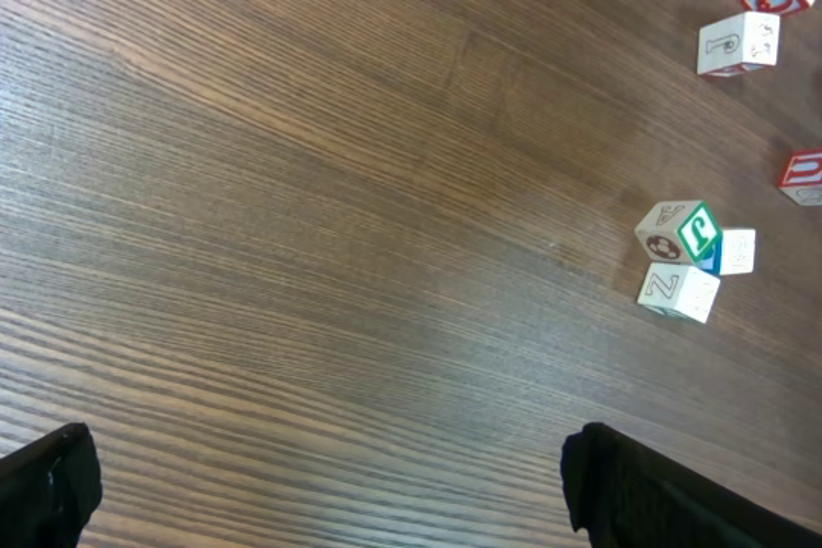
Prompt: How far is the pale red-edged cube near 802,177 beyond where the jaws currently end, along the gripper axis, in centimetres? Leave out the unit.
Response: 28.2

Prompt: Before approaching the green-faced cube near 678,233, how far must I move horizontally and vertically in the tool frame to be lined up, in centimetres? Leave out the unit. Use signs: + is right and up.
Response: 21.0, -3.8

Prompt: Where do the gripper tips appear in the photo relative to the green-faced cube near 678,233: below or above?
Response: Below.

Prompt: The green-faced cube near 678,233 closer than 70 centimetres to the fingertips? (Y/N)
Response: Y.

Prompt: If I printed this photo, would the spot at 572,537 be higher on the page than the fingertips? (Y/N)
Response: N.

